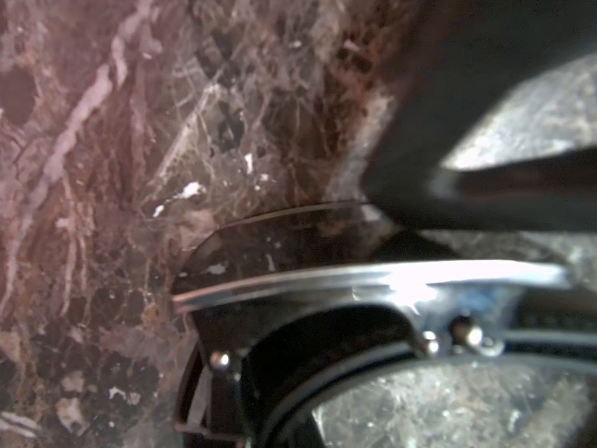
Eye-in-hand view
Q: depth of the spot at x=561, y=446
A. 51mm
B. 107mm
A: B
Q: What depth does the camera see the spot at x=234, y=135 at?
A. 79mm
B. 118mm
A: A
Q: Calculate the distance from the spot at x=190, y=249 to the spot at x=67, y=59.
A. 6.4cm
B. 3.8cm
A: A
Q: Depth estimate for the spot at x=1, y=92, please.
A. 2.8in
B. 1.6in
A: A
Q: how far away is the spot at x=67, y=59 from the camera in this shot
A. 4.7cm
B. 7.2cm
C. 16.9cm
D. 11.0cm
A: B
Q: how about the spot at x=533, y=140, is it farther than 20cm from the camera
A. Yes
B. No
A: B
